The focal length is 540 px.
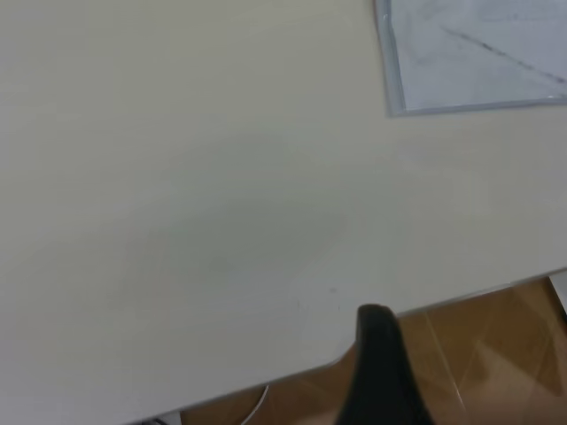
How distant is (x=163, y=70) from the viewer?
22.74 inches

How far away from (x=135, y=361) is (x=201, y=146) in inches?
8.42

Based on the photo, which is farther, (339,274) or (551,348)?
(551,348)

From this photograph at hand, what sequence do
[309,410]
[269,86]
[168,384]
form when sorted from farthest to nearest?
[309,410] → [269,86] → [168,384]

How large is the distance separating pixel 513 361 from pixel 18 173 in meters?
1.15

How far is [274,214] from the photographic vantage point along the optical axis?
20.20 inches

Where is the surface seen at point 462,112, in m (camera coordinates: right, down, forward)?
(0.178, -0.111, 0.564)

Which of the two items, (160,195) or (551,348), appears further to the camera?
(551,348)

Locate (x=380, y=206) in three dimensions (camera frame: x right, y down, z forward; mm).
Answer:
(87, -12, 519)

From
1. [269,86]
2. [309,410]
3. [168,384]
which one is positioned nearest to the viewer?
[168,384]

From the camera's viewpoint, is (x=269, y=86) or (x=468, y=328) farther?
(x=468, y=328)

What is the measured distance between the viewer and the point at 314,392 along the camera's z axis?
47.56 inches

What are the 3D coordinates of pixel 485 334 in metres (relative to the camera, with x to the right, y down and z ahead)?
(0.466, 0.274, 1.299)

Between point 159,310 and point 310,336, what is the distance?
0.13 meters

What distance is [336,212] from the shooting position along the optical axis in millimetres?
515

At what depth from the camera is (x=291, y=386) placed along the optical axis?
121.2 cm

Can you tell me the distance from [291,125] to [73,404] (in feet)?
1.06

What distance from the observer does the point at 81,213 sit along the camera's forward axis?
1.672ft

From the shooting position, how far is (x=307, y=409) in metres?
1.20

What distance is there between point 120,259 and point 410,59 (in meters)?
0.36

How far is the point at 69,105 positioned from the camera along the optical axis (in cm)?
55.8

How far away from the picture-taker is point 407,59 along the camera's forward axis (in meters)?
0.59

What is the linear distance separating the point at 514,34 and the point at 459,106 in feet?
0.40
